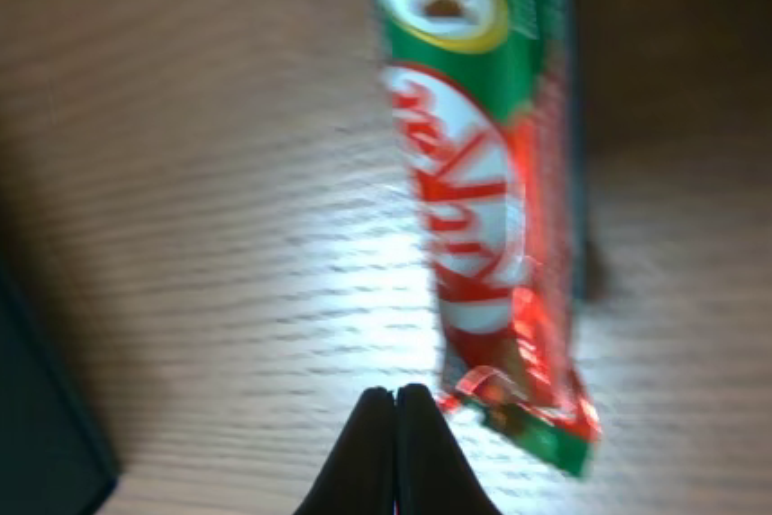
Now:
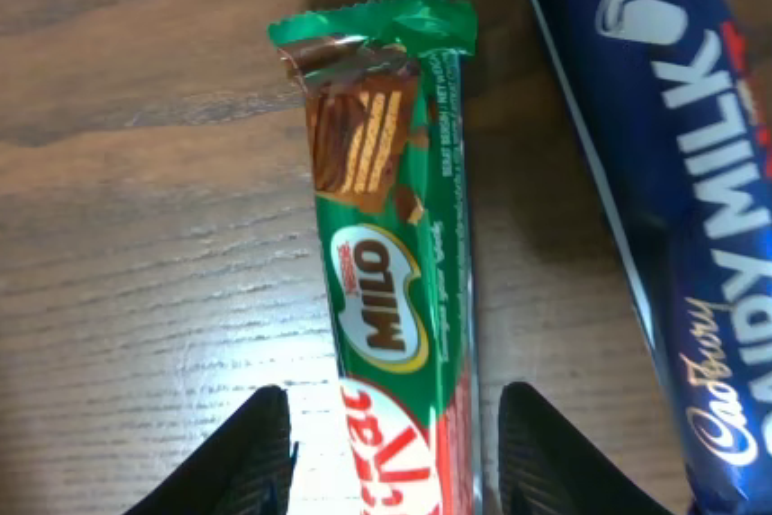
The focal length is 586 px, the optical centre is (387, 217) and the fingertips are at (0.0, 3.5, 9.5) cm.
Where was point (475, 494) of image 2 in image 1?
[571, 242]
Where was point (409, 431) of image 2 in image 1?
[483, 134]
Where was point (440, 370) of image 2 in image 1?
[524, 49]
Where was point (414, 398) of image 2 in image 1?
[490, 89]
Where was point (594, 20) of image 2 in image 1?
out of view
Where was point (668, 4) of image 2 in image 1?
out of view
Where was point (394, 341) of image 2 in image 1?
[461, 10]
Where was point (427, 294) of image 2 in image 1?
out of view
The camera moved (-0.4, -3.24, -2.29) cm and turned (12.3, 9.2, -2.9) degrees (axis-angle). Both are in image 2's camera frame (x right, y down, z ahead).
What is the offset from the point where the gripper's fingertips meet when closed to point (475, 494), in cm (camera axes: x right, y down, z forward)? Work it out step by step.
In image 1: (571, 242)
Lens distortion: small
Corrected for the turn = (571, 242) rotated by (-12.3, -9.2, 2.9) degrees = (471, 375)
Shift in y = 375 - 494 = -119 px
Pixels from centre = 375 - 217 = 158 px
Depth = (focal length * move down - pixels from centre * move ahead) / shift = (586 * (-3.24) - 158 * (-2.29)) / (-119) = (-1898.64 - (-361.82)) / (-119) = -1536.82 / (-119) = 12.9 cm
Right of the camera = (x - centre x) * depth / focal length = (475 - 387) * 12.9 / 586 = 1.9 cm
Down from the camera = (y - centre y) * depth / focal length = (494 - 217) * 12.9 / 586 = 6.1 cm
Offset = (right, down, depth) - fingertips = (1.9, 6.1, 12.9) - (0.0, 3.5, 9.5) = (1.9, 2.6, 3.4) cm
Would the fingertips close on that exact spot? no
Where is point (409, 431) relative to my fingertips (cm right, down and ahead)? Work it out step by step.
In image 1: (483, 134)
Lens distortion: small
Corrected for the turn = (483, 134) rotated by (-12.3, -9.2, 2.9) degrees = (388, 263)
Shift in y = 263 - 431 = -168 px
Pixels from centre = 263 - 217 = 46 px
Depth = (focal length * move down - pixels from centre * move ahead) / shift = (586 * (-3.24) - 46 * (-2.29)) / (-168) = (-1898.64 - (-105.34)) / (-168) = -1793.3 / (-168) = 10.7 cm
Right of the camera = (x - centre x) * depth / focal length = (409 - 387) * 10.7 / 586 = 0.4 cm
Down from the camera = (y - centre y) * depth / focal length = (431 - 217) * 10.7 / 586 = 3.9 cm
Offset = (right, down, depth) - fingertips = (0.4, 3.9, 10.7) - (0.0, 3.5, 9.5) = (0.4, 0.4, 1.2) cm
Would the fingertips close on that exact spot? maybe
